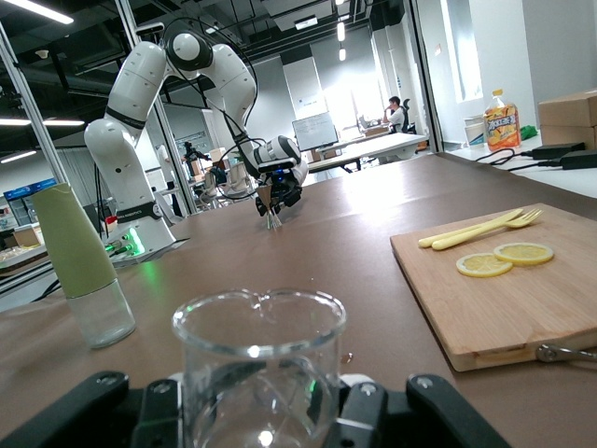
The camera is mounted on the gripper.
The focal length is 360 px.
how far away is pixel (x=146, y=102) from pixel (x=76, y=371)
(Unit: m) 0.789 metres
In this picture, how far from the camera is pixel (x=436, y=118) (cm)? 147.9 centimetres
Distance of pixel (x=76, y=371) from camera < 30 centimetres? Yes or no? No
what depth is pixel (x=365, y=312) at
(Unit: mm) 416 millimetres
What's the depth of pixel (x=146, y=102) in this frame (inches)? 40.0 inches
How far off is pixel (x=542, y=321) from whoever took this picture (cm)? 28.7 centimetres
